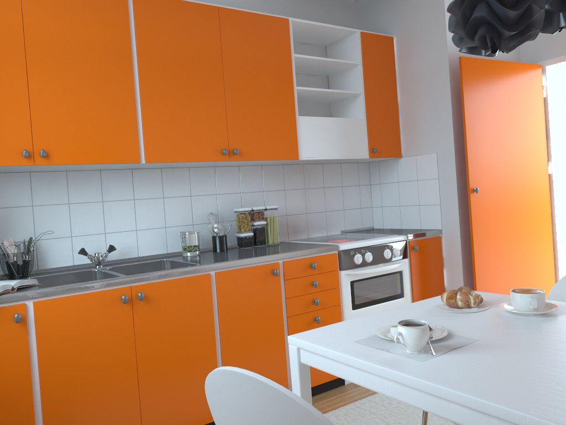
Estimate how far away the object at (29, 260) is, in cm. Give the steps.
Opposite edges: (34, 246), (23, 277)
Real size ≈ 16.9 cm
Size in the image = sqrt((34 - 23)^2 + (277 - 246)^2) = 33 px
Focal length ≈ 490 px
Depth = focal length * real size / size in the image = 490 * 16.9 / 33 = 250.9 cm
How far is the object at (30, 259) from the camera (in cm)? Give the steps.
Opposite edges: (33, 245), (28, 276)
Real size ≈ 16.2 cm
Size in the image = sqrt((33 - 28)^2 + (276 - 245)^2) = 31 px
Depth = focal length * real size / size in the image = 490 * 16.2 / 31 = 256.1 cm
